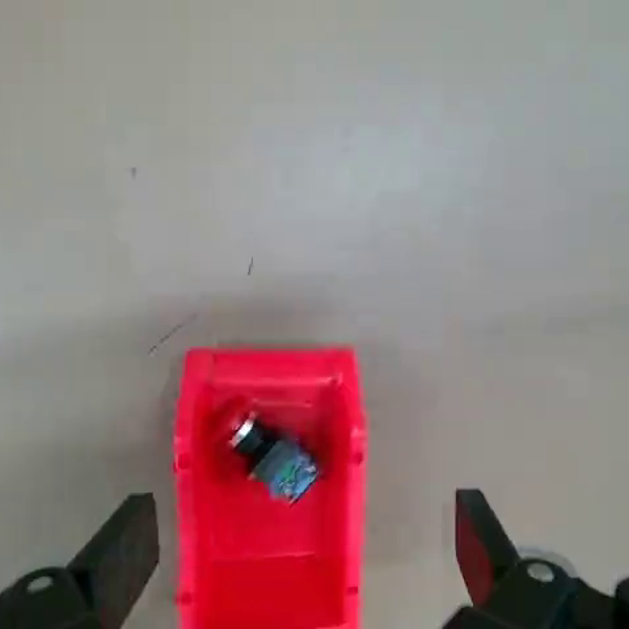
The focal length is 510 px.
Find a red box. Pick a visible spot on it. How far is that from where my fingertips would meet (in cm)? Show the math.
Where the fingertips would meet: at (310, 494), depth ≈ 15.6 cm
Red box: at (265, 562), depth ≈ 36.9 cm
Forward = object depth - fingertip depth = 36.9 - 15.6 = 21.3 cm
Right of the fingertips ≈ -4.5 cm
Down from the fingertips ≈ 12.6 cm
Total distance = √(forward² + right² + down²) = √(21.3² + (-4.5)² + 12.6²) = 25.2 cm
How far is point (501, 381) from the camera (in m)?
0.391
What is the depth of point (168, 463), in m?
0.372
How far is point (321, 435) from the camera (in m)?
0.359
